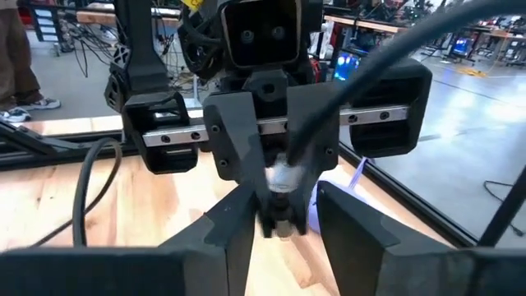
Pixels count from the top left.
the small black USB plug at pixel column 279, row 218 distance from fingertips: 1 cm
